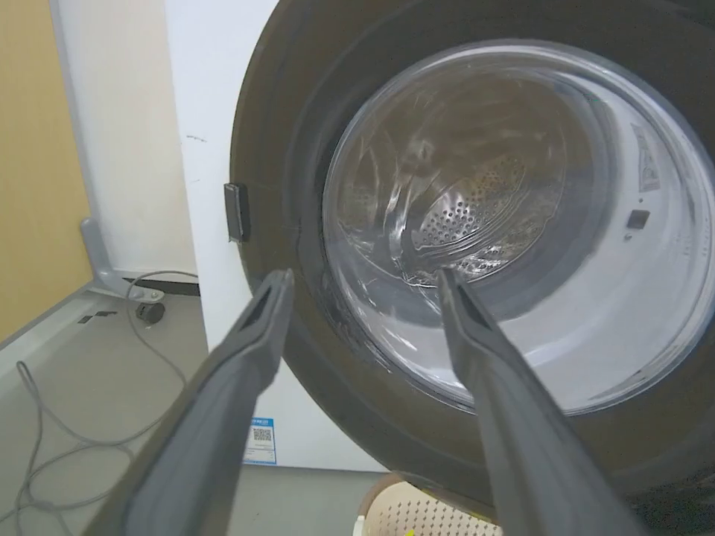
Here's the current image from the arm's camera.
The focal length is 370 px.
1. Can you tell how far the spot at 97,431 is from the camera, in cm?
68.2
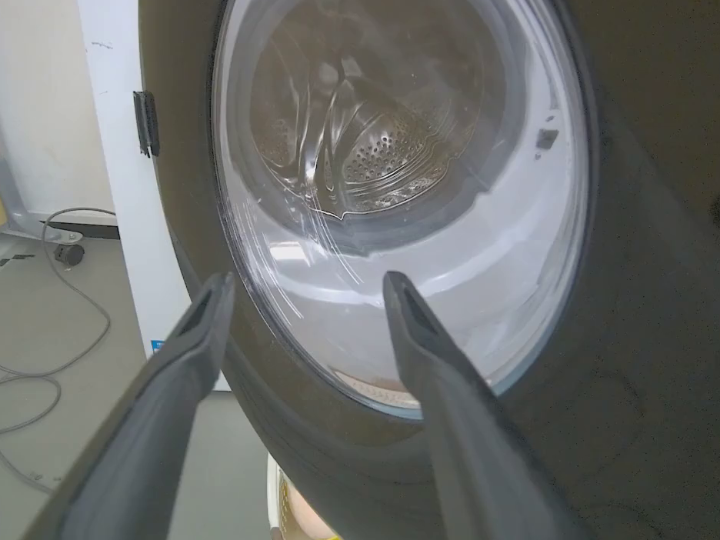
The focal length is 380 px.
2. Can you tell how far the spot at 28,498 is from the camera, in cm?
45.8
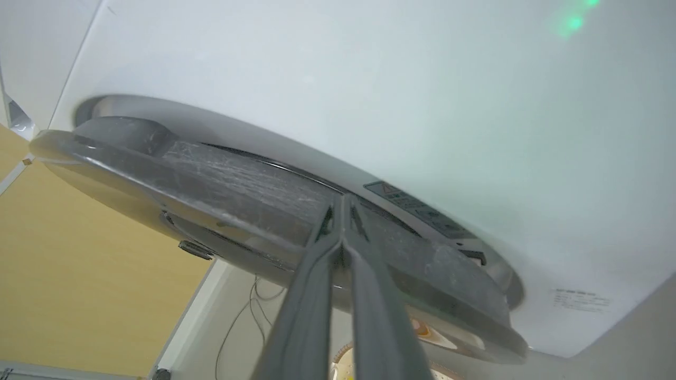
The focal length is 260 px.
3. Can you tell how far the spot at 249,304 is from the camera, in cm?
97.1
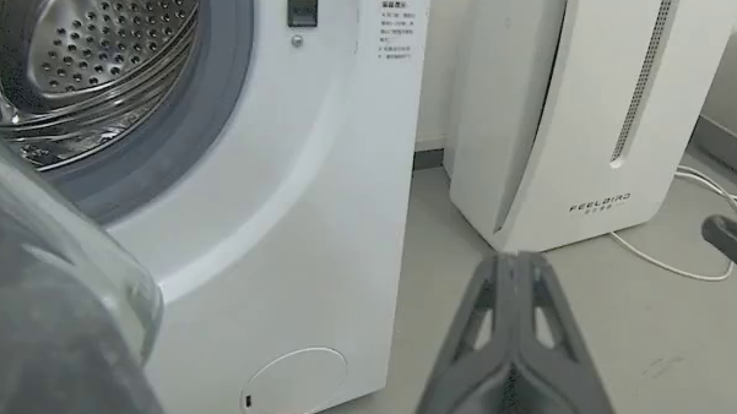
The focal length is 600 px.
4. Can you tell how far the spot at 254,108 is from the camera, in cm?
50.6
